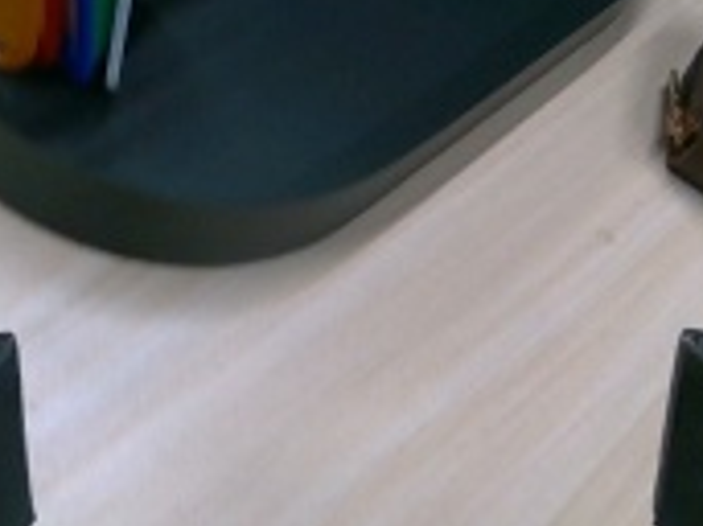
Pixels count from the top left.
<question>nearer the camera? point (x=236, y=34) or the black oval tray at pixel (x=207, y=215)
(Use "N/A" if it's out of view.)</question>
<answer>The black oval tray at pixel (x=207, y=215).</answer>
